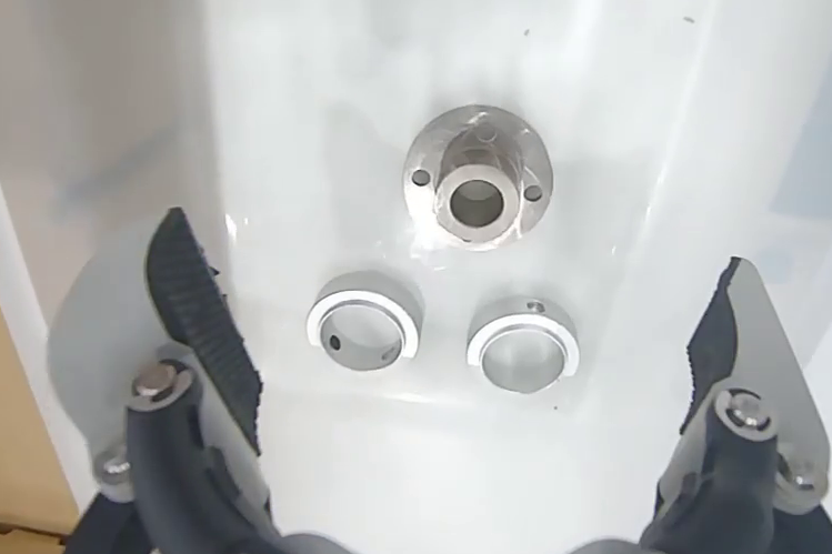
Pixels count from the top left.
Jaw opening for the silver flanged metal bushing at column 477, row 168? Report lengths in cm. about 6 cm
For this image, determine the depth of the silver flanged metal bushing at column 477, row 168. Report lengths in cm. about 18 cm
